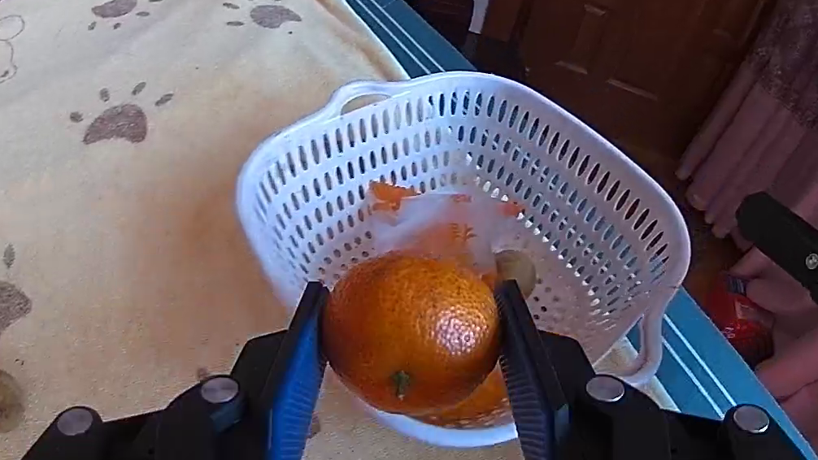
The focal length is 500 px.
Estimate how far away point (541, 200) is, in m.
0.266
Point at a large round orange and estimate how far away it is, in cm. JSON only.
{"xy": [409, 328], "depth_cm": 9.6}
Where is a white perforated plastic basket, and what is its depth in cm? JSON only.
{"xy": [603, 237], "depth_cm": 23.9}
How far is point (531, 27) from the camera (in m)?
1.434
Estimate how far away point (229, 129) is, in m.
0.303
